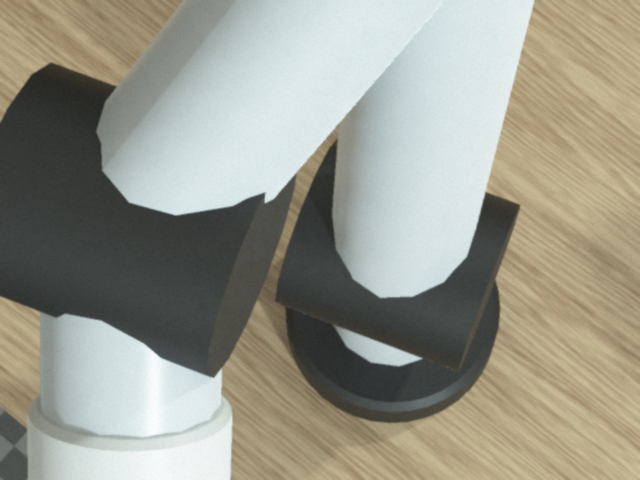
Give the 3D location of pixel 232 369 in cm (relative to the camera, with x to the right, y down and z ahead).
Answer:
(-4.7, 6.9, 105.4)

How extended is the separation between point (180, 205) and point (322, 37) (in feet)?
0.27

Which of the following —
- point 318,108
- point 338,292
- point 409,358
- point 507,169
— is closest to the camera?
point 318,108

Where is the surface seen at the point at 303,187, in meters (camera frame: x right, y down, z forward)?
(-0.009, -0.029, 1.085)

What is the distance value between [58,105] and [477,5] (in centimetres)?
14.7

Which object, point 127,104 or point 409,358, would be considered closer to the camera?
point 127,104

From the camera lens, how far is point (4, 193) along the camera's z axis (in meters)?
0.67

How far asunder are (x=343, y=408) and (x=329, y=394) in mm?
15

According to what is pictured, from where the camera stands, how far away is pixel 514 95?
3.614 feet

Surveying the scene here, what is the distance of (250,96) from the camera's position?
630mm

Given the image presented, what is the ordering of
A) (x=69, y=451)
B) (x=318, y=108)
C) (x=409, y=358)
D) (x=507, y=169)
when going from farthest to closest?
(x=507, y=169), (x=409, y=358), (x=69, y=451), (x=318, y=108)

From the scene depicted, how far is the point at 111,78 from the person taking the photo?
1.11 meters

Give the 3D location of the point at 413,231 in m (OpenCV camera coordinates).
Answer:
(0.039, -0.004, 0.833)

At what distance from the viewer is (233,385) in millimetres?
1052

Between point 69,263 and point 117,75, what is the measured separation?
452mm

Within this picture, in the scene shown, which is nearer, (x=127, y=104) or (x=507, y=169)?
(x=127, y=104)

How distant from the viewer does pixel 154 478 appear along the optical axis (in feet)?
2.28

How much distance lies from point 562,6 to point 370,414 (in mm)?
265

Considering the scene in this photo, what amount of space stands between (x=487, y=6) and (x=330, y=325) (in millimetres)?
392

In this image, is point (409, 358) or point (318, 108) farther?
point (409, 358)

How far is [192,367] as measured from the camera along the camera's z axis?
2.242 feet

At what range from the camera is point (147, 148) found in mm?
652

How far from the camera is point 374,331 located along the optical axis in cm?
92.7
